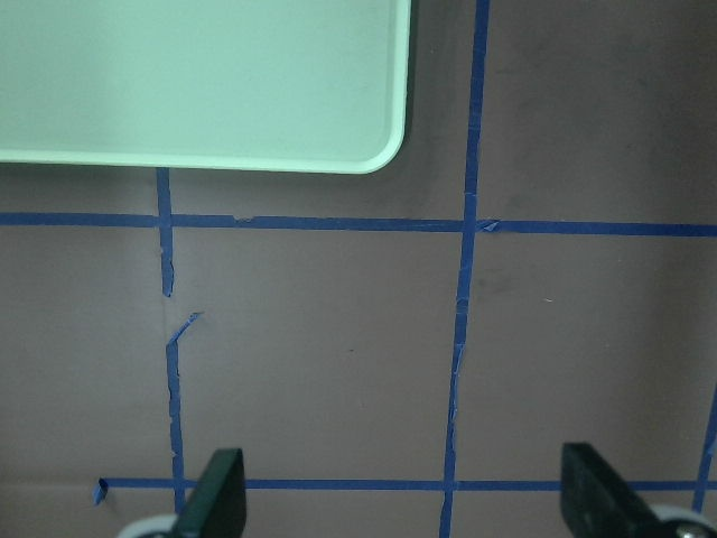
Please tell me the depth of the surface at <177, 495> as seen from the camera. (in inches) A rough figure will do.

About 19 in from the camera.

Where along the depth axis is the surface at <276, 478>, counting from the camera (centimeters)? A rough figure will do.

About 47 cm.

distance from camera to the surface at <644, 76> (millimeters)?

The depth is 401 mm.

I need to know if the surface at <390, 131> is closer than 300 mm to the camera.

Nope

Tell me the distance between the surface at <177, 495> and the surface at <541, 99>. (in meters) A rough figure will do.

Straight line: 0.46 m.

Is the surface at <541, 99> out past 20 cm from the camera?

Yep

